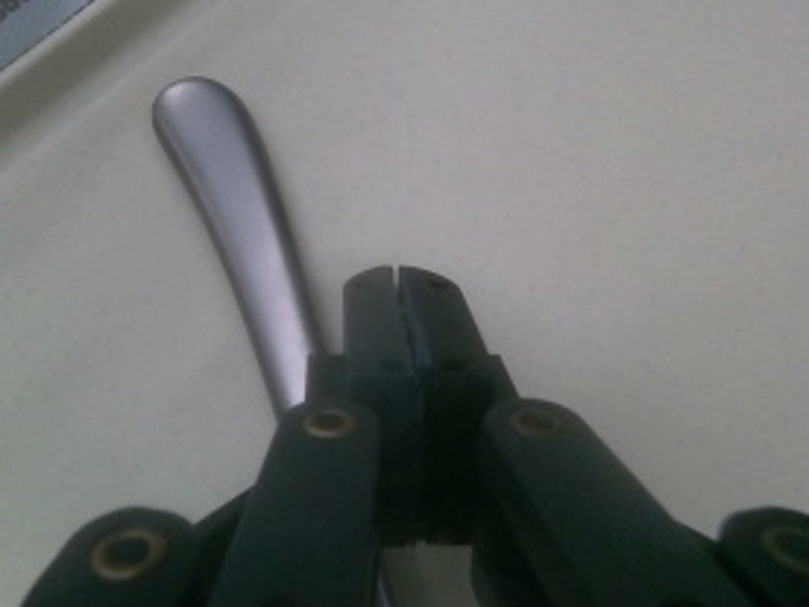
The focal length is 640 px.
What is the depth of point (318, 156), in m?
0.129
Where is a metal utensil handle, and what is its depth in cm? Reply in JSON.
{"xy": [244, 224], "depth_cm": 12.3}
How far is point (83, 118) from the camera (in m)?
0.133
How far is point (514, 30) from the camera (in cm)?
13.9
